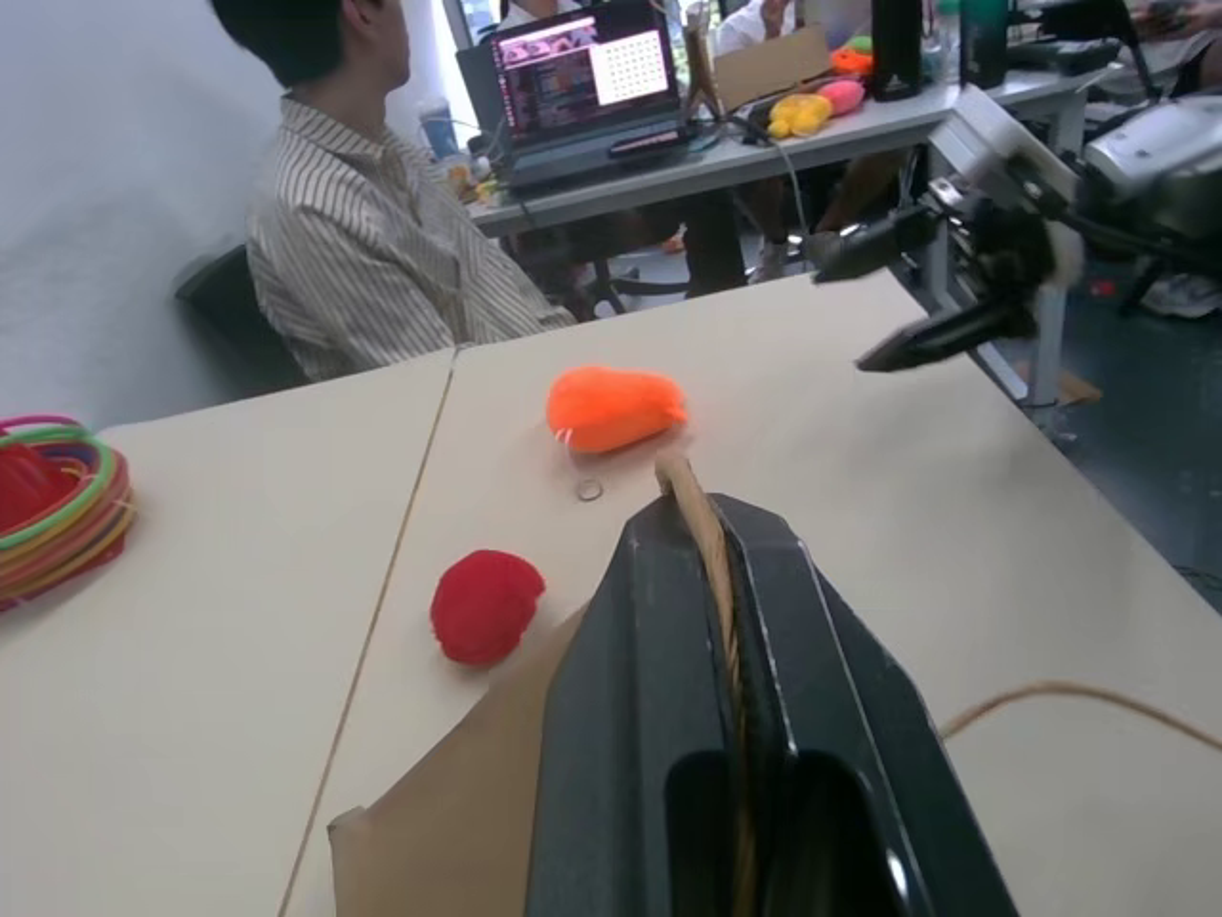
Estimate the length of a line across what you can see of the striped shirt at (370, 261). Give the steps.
True size ≈ 29.4 cm
Edge pixels: (285, 339), (448, 192)
Size in the image = √((448 - 285)² + (339 - 192)²) = 219 px
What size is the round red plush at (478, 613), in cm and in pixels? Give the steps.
True size ≈ 6.1 cm
Edge pixels: (455, 661), (508, 555)
Size in the image = √((508 - 455)² + (661 - 555)²) = 119 px
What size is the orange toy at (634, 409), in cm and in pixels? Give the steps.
True size ≈ 9.6 cm
Edge pixels: (547, 409), (682, 409)
Size in the image = 682 - 547 = 135 px
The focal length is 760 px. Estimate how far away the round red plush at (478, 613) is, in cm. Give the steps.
Depth = focal length · true size / size in the image = 760 · 6.1 / 119 = 39.0 cm
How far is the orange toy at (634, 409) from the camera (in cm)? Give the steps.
Depth = focal length · true size / size in the image = 760 · 9.6 / 135 = 54.0 cm
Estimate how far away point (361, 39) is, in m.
0.876
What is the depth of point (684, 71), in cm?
122.3
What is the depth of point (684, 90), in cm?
123.3
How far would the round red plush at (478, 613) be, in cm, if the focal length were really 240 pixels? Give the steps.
Depth = focal length · true size / size in the image = 240 · 6.1 / 119 = 12.3 cm
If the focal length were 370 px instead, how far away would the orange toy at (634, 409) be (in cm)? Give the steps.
Depth = focal length · true size / size in the image = 370 · 9.6 / 135 = 26.3 cm
